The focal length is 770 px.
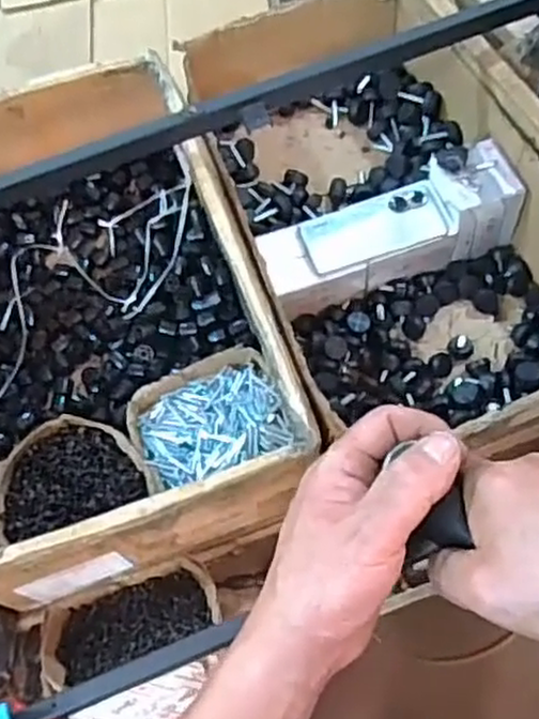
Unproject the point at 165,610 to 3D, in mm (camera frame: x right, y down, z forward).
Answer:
(-108, 262, 802)

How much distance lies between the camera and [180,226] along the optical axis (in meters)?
0.939

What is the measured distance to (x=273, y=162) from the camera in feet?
3.431

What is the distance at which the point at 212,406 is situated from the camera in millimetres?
825

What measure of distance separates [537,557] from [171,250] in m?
0.677

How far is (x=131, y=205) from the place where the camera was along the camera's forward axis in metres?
0.987

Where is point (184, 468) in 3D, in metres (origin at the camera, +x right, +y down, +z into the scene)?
(-0.086, 0.111, 0.787)

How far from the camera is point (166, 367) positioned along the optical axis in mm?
883

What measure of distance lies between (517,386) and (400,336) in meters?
0.146

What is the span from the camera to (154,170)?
0.996 metres

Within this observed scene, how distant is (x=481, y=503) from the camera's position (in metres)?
0.374

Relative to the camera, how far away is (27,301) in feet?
3.109

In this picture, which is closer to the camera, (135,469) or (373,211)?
(135,469)

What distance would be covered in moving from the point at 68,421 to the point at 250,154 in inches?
17.21

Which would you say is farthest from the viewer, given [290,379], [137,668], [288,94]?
[288,94]

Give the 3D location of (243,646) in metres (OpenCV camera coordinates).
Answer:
(-0.013, 0.142, 0.377)

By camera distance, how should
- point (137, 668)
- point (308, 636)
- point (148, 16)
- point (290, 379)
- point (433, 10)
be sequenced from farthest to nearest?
point (148, 16), point (433, 10), point (290, 379), point (137, 668), point (308, 636)

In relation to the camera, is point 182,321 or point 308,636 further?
point 182,321

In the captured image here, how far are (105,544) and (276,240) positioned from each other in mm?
396

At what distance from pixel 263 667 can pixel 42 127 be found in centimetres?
72.8

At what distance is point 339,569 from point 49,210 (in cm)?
75.9

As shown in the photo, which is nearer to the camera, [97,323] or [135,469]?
[135,469]

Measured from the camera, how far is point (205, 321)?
89.7 cm
